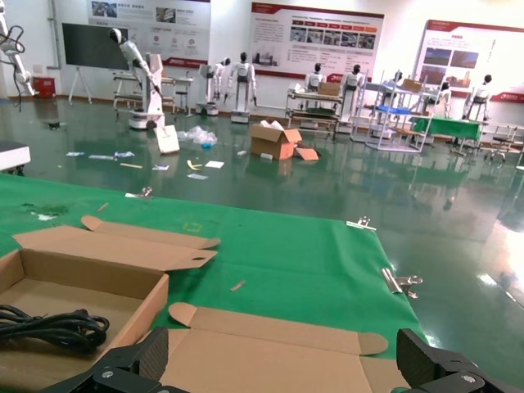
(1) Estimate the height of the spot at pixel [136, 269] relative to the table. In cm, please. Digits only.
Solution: 4.9
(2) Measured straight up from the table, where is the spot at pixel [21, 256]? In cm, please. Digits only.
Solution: 3.9
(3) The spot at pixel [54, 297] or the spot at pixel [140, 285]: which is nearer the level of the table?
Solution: spot at pixel [54, 297]
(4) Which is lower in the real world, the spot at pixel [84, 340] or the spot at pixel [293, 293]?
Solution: spot at pixel [293, 293]
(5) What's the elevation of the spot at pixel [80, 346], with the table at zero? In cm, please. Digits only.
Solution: 1.9
